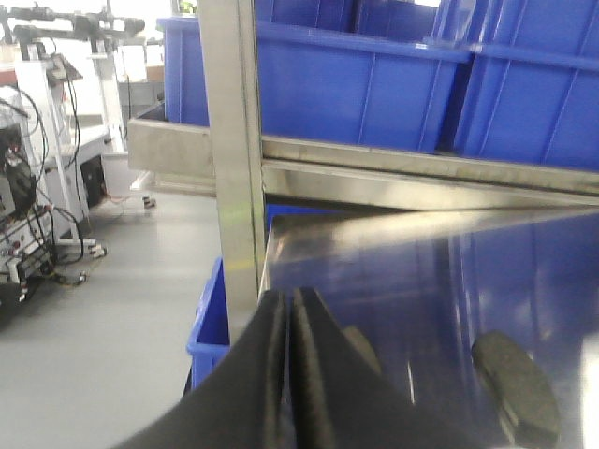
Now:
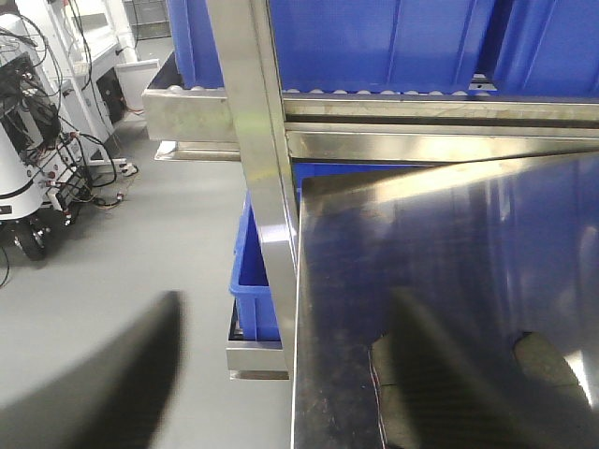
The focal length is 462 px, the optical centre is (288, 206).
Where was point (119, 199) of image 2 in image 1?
[81, 279]
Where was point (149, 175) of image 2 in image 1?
[116, 258]
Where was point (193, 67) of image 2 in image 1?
[180, 114]
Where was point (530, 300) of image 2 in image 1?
[489, 309]
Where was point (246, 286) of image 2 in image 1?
[205, 344]
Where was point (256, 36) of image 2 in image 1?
[243, 72]
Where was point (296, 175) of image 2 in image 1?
[268, 213]
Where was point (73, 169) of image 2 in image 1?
[40, 242]
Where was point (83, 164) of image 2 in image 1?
[51, 241]
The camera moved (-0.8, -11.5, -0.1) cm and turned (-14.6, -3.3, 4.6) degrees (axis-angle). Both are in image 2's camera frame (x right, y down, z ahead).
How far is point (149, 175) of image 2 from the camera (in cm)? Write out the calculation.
In image 1: (116, 258)
Lens distortion: small
Corrected for the turn = (116, 258) rotated by (14.6, 3.3, -4.6) degrees = (146, 152)
Disparity in y = 152 - 175 = -23 px
Pixels from centre = 152 - 206 = -54 px
Depth = (focal length * move down - pixels from centre * move ahead) / disparity = (462 * (-11.5) - (-54) * (-0.1)) / (-23) = (-5313 - 5.4) / (-23) = -5318.4 / (-23) = 231.2 cm
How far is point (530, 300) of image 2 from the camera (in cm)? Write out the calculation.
In image 1: (489, 309)
Lens distortion: small
Corrected for the turn = (489, 309) rotated by (14.6, 3.3, -4.6) degrees = (520, 173)
Disparity in y = 173 - 300 = -127 px
Pixels from centre = 173 - 206 = -33 px
Depth = (focal length * move down - pixels from centre * move ahead) / disparity = (462 * (-11.5) - (-33) * (-0.1)) / (-127) = (-5313 - 3.3) / (-127) = -5316.3 / (-127) = 41.9 cm
